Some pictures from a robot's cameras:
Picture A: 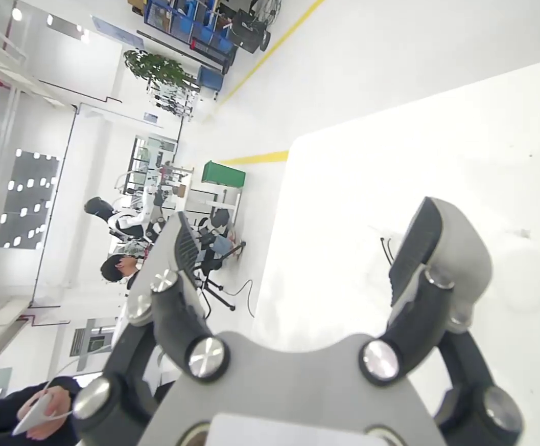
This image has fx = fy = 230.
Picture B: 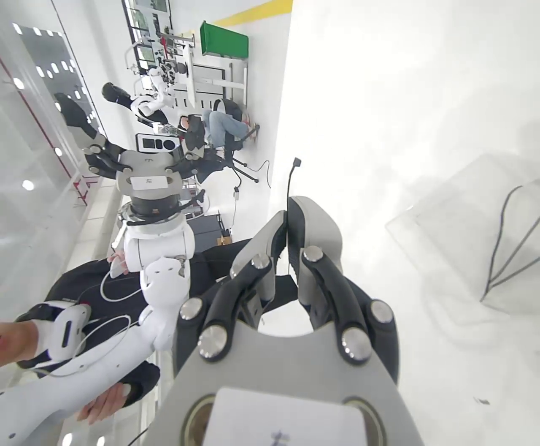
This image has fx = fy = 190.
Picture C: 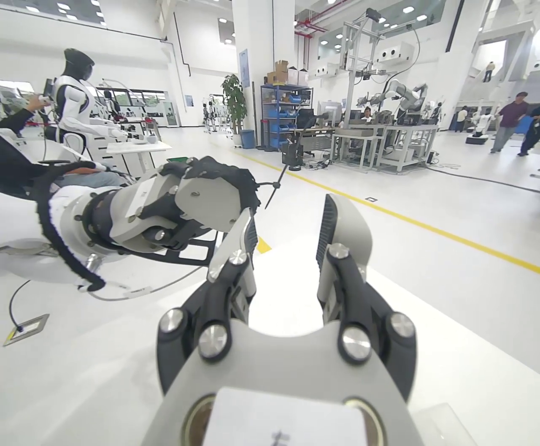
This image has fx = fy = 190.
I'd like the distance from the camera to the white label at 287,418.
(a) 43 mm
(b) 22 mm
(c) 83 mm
(a) 43 mm
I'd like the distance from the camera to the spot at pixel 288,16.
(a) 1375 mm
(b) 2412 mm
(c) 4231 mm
(c) 4231 mm
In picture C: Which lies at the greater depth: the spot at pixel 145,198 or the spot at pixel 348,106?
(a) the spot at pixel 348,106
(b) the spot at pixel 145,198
(a) the spot at pixel 348,106
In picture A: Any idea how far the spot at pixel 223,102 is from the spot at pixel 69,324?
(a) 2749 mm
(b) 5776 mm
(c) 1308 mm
(b) 5776 mm
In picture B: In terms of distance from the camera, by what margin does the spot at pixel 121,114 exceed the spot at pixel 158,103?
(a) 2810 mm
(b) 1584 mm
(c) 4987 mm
(a) 2810 mm
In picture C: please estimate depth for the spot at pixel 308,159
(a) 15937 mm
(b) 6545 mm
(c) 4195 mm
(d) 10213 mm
(c) 4195 mm
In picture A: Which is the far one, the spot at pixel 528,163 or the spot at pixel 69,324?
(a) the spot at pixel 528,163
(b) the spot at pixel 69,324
(b) the spot at pixel 69,324
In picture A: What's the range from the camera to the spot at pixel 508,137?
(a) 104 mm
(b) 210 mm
(b) 210 mm
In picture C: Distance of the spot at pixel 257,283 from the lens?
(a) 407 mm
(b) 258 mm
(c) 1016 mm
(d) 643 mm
(a) 407 mm
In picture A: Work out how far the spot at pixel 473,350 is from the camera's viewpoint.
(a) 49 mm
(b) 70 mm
(b) 70 mm
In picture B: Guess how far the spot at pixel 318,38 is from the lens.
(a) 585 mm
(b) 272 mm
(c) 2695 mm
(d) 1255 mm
(b) 272 mm
